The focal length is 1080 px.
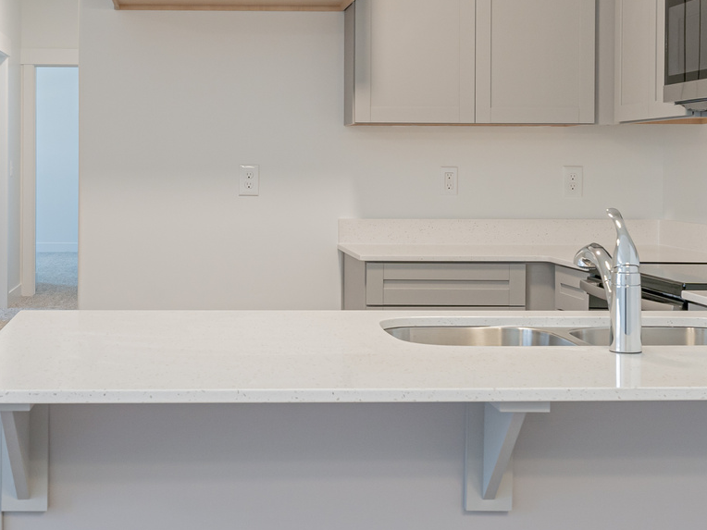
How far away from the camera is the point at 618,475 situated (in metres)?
1.95

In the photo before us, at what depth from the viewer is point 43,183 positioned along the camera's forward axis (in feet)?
42.9

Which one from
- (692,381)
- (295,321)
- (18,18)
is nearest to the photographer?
(692,381)

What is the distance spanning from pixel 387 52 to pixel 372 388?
8.38 ft

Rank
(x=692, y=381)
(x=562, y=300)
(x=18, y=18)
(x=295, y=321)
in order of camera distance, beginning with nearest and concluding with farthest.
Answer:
(x=692, y=381)
(x=295, y=321)
(x=562, y=300)
(x=18, y=18)

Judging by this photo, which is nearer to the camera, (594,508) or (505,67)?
(594,508)

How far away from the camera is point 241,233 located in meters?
4.27

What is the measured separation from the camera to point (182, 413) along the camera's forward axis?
182cm

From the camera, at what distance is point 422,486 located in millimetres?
1898

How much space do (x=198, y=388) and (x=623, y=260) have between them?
2.62ft

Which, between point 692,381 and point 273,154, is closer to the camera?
point 692,381

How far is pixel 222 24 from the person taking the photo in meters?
4.17

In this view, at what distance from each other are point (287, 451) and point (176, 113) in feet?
8.39

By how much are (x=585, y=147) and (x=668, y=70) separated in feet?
3.05

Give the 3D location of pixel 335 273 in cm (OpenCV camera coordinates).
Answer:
(-8, 3, 434)

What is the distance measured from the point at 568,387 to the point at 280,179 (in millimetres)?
2745

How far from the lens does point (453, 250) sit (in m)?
4.12

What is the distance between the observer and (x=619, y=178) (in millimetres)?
4496

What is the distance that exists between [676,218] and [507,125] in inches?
31.4

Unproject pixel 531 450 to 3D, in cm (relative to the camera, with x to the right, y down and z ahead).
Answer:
(29, 31, 192)

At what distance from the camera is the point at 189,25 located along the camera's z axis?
415 cm

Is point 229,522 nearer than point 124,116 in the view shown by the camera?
Yes

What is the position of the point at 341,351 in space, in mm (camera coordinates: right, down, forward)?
(-24, 144, 1858)
